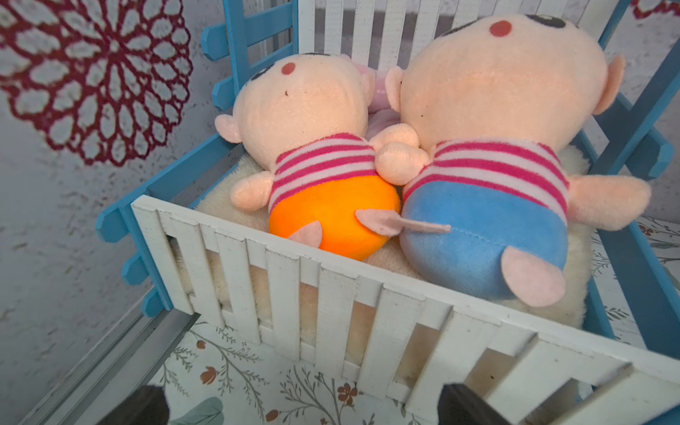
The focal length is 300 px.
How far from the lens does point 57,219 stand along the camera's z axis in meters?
0.203

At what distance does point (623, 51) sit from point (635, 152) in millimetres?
206

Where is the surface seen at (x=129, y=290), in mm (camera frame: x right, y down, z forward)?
(-203, 70, 268)

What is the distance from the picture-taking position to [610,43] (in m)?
0.338

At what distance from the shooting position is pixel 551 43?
17.9cm

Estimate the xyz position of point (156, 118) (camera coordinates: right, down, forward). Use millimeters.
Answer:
(-169, -80, 265)

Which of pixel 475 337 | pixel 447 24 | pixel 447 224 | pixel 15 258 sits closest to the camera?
pixel 475 337

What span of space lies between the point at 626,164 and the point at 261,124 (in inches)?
9.07

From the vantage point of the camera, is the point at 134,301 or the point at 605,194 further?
the point at 134,301

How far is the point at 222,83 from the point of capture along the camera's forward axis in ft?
0.783

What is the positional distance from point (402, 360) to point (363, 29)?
29.2 centimetres

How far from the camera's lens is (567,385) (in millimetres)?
141

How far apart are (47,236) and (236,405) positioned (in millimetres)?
178

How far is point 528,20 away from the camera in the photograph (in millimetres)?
188

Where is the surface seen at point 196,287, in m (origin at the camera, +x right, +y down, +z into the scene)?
(-0.099, 0.048, 0.195)

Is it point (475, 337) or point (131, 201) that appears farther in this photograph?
point (131, 201)

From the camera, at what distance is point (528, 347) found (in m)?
0.130

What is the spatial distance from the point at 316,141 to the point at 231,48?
10.7 centimetres

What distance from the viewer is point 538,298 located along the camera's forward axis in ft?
0.479

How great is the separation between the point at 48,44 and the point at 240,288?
0.192 metres

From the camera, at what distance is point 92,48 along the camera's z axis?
20.6 cm

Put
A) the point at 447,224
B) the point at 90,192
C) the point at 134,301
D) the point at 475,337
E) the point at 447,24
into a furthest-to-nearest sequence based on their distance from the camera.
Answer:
the point at 447,24 → the point at 134,301 → the point at 90,192 → the point at 447,224 → the point at 475,337
